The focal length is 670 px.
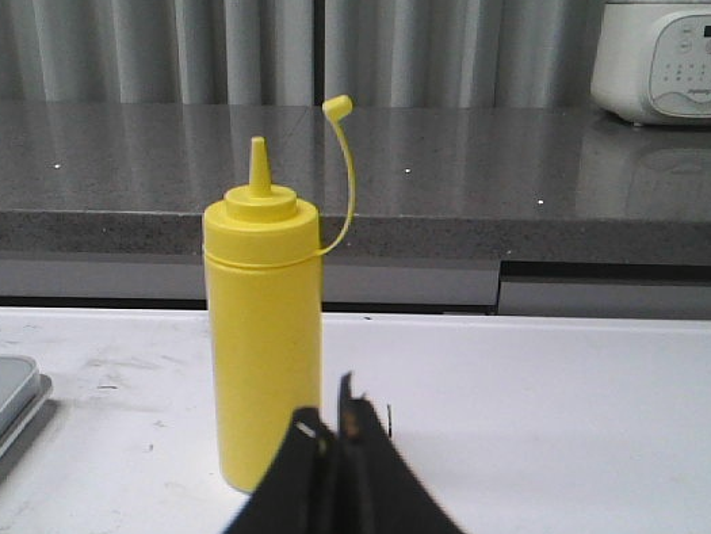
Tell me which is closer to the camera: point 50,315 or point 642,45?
point 50,315

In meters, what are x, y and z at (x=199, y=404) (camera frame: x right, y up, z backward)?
(-0.111, -0.098, -0.472)

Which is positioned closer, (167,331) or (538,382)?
(538,382)

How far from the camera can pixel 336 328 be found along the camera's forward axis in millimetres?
583

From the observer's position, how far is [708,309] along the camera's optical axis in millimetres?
613

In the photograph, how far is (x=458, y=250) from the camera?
1.959 ft

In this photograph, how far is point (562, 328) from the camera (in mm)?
594

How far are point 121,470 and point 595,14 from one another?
1055 millimetres

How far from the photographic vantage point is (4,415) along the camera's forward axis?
0.399m

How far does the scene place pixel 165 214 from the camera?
57.5 cm

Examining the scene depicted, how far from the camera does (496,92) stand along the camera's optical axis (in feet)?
3.847

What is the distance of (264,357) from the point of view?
1.138 feet

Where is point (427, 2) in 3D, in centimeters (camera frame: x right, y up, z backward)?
(11.5, 42.8, -109.7)

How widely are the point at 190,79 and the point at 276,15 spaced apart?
181 mm

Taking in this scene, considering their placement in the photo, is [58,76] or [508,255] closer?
[508,255]

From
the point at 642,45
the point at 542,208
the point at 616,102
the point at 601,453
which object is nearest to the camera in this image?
the point at 601,453

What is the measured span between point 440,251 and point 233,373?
0.954ft

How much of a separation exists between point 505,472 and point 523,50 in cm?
90.1

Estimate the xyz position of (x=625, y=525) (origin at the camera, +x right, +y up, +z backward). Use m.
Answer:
(0.147, -0.141, -0.374)

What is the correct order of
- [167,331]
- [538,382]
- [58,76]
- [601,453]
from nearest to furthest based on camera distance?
[601,453] < [538,382] < [167,331] < [58,76]

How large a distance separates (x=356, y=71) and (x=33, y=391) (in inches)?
33.44

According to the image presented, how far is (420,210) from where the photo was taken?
1.985ft
